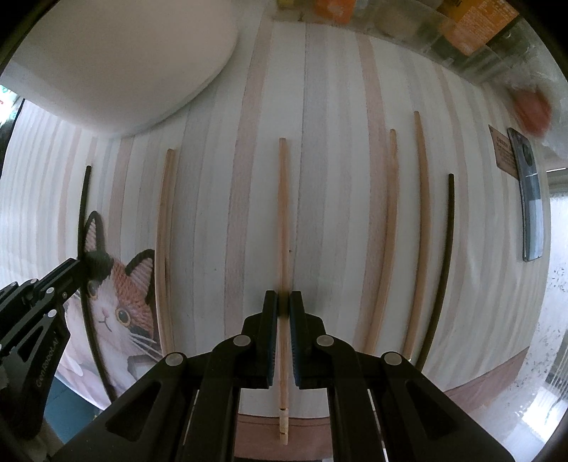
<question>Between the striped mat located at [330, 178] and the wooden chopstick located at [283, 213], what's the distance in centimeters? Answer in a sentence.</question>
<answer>A string stretched from the striped mat located at [330, 178] to the wooden chopstick located at [283, 213] would measure 3.5 cm.</answer>
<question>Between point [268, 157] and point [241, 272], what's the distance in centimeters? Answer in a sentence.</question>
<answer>A string stretched from point [268, 157] to point [241, 272] would measure 7.1 cm.</answer>
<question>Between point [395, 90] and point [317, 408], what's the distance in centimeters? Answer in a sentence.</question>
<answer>A string stretched from point [395, 90] to point [317, 408] would measure 24.8 cm.</answer>
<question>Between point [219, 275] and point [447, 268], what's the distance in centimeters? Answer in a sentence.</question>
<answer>A string stretched from point [219, 275] to point [447, 268] would measure 15.5 cm.</answer>
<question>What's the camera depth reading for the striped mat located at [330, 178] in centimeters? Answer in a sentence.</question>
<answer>The distance between the lens and the striped mat located at [330, 178] is 12.3 cm.</answer>
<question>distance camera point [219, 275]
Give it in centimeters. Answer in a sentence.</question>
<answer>The z-distance from the camera to point [219, 275] is 12.9 cm.</answer>
